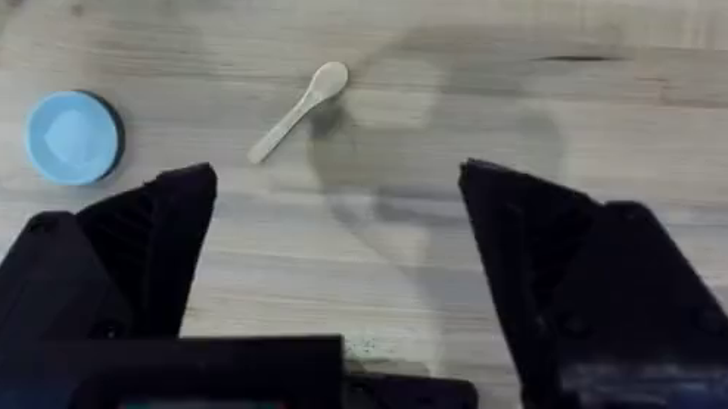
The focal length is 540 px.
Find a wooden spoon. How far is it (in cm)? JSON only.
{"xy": [299, 112], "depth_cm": 43.9}
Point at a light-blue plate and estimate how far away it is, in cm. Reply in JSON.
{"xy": [71, 136], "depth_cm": 45.0}
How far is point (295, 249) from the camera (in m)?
0.46
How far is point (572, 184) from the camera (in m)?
0.44
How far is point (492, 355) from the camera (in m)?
0.45
